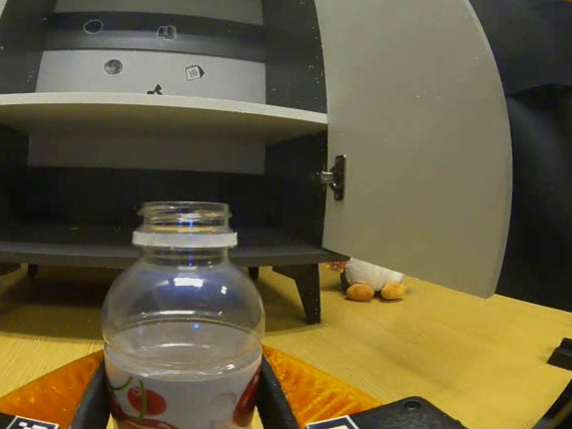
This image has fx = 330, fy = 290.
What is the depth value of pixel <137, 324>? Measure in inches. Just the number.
3.7

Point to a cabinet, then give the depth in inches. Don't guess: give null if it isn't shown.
<145, 113>, 13.7 in

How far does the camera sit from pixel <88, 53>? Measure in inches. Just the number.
18.7

